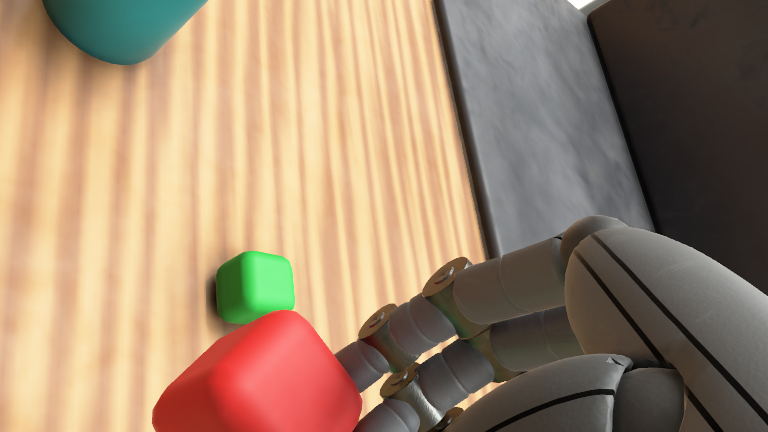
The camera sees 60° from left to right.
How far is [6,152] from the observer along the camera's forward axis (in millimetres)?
307

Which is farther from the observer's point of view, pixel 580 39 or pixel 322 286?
pixel 580 39

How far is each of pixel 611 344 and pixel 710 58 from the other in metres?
0.905

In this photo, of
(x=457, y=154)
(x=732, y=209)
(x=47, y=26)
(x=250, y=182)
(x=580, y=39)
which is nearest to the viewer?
(x=47, y=26)

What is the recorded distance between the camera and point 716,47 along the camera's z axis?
34.25 inches

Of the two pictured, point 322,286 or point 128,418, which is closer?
point 128,418

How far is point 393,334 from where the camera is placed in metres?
0.154

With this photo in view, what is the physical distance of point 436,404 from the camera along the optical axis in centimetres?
15.7

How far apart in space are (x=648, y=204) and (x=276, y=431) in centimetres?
85.1

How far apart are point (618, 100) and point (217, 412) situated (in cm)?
92.2

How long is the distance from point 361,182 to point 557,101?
1.330 ft

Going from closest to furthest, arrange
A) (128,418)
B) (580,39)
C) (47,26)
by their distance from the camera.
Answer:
(128,418), (47,26), (580,39)

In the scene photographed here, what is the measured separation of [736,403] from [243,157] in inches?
14.64

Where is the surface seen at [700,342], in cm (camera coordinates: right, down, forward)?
(3.6, 1.5, 7.7)

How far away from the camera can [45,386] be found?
0.922 ft

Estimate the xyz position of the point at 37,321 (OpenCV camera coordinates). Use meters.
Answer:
(-0.150, 0.046, 0.289)

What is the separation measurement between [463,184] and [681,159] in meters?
0.421

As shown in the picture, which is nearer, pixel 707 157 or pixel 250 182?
pixel 250 182

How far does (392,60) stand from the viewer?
0.590 m

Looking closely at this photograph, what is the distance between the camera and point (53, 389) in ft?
0.928

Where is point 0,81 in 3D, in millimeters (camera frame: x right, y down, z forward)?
(-182, -64, 317)

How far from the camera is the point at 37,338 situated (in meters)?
0.286

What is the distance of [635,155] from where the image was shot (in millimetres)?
919
